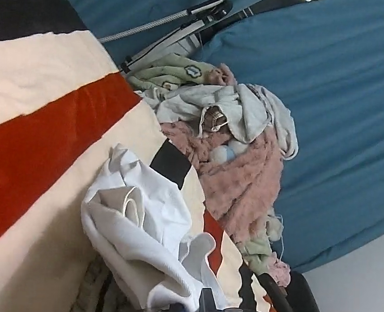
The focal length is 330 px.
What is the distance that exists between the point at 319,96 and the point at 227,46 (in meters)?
0.605

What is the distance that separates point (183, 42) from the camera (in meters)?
1.715

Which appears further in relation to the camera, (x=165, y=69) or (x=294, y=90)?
(x=294, y=90)

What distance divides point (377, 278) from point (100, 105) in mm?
2051

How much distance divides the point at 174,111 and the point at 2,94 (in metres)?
1.091

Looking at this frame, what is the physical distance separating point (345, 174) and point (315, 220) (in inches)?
14.82

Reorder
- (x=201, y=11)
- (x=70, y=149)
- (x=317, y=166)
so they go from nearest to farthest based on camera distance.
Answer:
(x=70, y=149), (x=201, y=11), (x=317, y=166)

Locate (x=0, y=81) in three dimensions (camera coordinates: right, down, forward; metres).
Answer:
(-0.218, -0.095, 0.333)

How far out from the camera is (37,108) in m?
0.380

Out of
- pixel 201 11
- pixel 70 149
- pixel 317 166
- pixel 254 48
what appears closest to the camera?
pixel 70 149

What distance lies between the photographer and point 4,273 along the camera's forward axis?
220mm

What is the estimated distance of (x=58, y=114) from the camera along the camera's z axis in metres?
0.423

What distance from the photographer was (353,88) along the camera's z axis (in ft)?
5.900

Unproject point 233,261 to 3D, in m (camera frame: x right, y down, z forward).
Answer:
(0.111, 0.279, 0.848)

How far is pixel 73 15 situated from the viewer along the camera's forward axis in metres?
0.626

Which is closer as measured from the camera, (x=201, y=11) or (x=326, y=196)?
(x=201, y=11)

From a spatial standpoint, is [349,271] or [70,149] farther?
[349,271]

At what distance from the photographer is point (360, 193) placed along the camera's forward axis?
6.665ft

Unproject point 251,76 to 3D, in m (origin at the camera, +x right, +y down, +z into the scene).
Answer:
(0.317, -0.442, 1.753)

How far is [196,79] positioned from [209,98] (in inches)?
6.70

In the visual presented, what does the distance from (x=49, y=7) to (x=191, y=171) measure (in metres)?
0.493

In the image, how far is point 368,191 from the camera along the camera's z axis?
2.024 m

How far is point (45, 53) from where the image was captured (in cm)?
46.2
